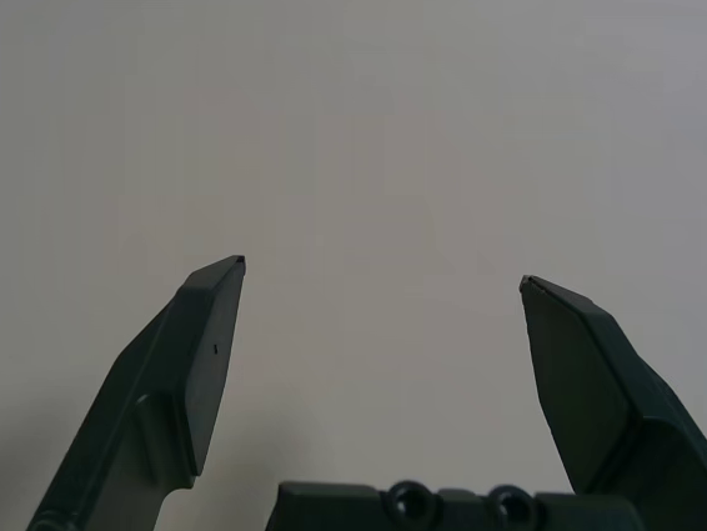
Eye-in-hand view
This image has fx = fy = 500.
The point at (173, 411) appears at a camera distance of 78 mm.
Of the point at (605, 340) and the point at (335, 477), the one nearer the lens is the point at (605, 340).
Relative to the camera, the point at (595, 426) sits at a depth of 90 mm.
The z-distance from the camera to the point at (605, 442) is 86 mm.
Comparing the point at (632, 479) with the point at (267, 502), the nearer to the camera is the point at (632, 479).
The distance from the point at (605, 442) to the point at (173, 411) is 73 mm.
